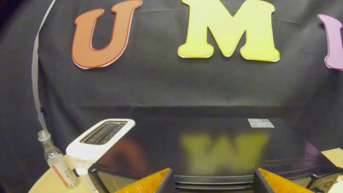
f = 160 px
Camera-wise, the spot at pixel (x=213, y=72) or the white slot toaster at (x=97, y=143), which is closer?
The white slot toaster at (x=97, y=143)
Tell me which of the spot at pixel (x=179, y=136) and the spot at pixel (x=238, y=55) is more distant from the lens.
The spot at pixel (x=238, y=55)
Let me know the depth of the spot at pixel (x=143, y=83). Give it in m.
0.529m
Is the spot at pixel (x=107, y=140) at a shallower depth than the spot at pixel (x=185, y=80)?
Yep
Estimate how far from the lens the spot at pixel (x=314, y=25) is. Give it in m.
0.380m
How long would a straight line from the spot at pixel (x=143, y=83) to the spot at pixel (x=238, y=55) be in m?
0.333m
